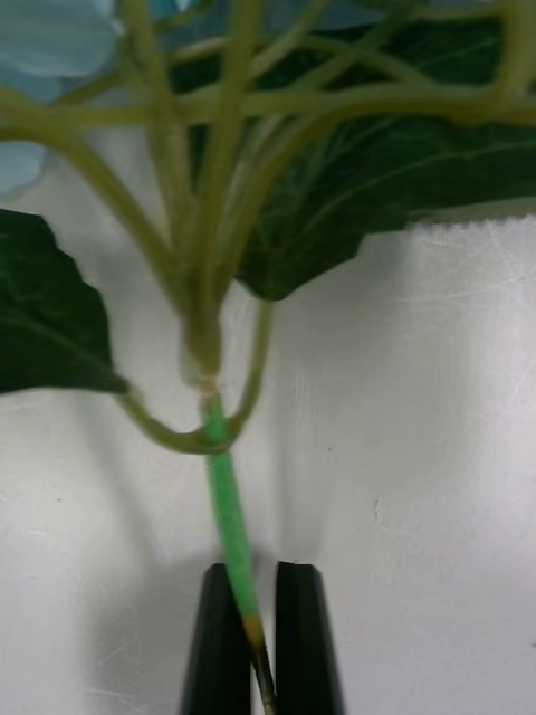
(1) Work out how far point (315,409) is from the camera's viewpoint.
Solution: 10.1 cm.
(2) Calculate the distance from point (497,247) to point (135,211).
Solution: 8.1 cm.
(3) If I'm looking through this camera, how far away is point (243,303)?
Solution: 9.4 cm.
(4) Distance of point (491,356) from the lens?
Solution: 10.5 cm.
(5) If I drew a straight line from point (237,318) to point (491,356), how long would it be?
Solution: 6.2 cm.
(6) How far apart are point (298,321) and point (315,409) in real space, point to point?
Solution: 2.1 cm.
(7) Depth estimate for point (135,211), please.
Solution: 9.2 cm.
